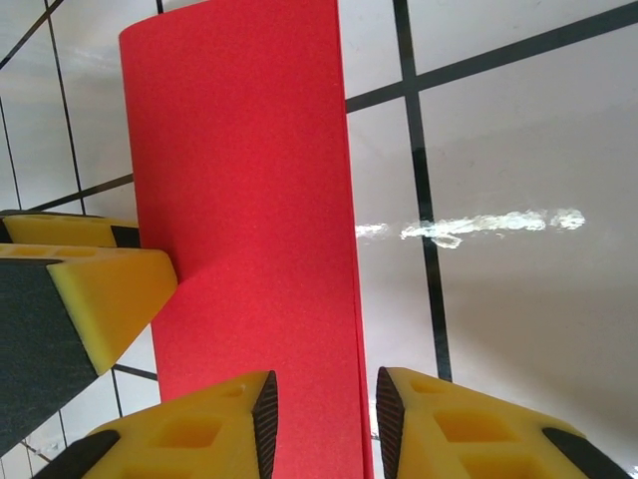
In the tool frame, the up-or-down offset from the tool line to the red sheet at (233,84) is 0.062 metres up.
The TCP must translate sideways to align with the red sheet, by 0.030 metres to the left.
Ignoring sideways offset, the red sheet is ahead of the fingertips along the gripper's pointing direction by 0.071 metres.
